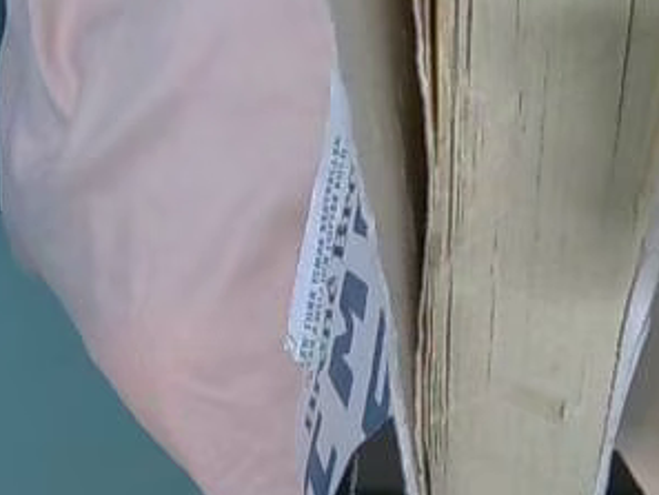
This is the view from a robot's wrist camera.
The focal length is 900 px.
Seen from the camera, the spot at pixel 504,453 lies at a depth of seven centimetres.
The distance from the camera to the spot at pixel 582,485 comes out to seven centimetres.
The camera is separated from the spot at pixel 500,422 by seven centimetres.
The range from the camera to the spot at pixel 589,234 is seven centimetres.
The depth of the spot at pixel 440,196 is seven centimetres.
